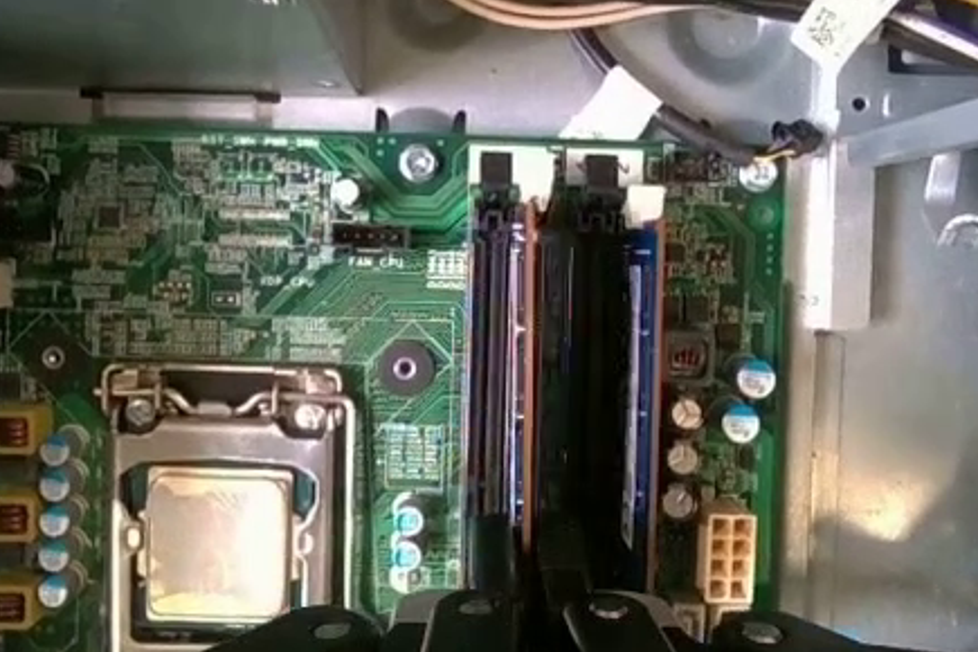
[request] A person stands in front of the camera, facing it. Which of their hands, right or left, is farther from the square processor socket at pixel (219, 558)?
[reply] left
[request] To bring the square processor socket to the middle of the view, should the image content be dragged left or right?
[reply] right
